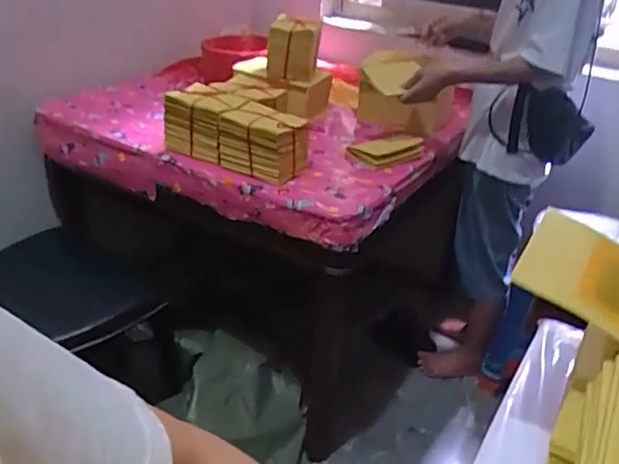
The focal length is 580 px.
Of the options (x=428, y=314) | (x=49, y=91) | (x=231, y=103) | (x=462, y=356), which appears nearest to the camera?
(x=231, y=103)

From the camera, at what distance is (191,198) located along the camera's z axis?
4.630 ft

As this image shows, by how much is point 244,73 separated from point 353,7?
2.749 feet

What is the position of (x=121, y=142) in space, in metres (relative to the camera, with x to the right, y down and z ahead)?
(-0.478, -0.226, 1.519)

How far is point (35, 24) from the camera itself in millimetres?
1637

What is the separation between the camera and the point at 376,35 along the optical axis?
2106 millimetres

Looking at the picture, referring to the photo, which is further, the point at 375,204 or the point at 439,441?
the point at 439,441

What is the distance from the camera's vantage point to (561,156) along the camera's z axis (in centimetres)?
162.2

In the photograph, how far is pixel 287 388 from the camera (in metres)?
1.71

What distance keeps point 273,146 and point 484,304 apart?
1106 millimetres

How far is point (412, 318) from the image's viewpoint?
2248 mm

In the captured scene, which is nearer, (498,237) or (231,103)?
(231,103)

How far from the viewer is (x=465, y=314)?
209.0 cm

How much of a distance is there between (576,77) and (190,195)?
976mm

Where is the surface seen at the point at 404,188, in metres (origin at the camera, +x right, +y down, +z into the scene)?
(0.231, -0.106, 1.388)

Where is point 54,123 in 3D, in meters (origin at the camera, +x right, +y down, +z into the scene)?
(-0.680, -0.288, 1.600)

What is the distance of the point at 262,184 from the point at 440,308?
1.12 m

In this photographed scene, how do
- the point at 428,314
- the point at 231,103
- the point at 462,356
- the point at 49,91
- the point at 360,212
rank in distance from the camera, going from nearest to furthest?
the point at 360,212 < the point at 231,103 < the point at 49,91 < the point at 462,356 < the point at 428,314

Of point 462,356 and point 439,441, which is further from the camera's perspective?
point 462,356

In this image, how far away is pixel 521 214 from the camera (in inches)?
64.50

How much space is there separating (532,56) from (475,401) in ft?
3.47

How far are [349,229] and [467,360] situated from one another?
3.242 ft

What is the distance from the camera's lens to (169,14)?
1.38 metres
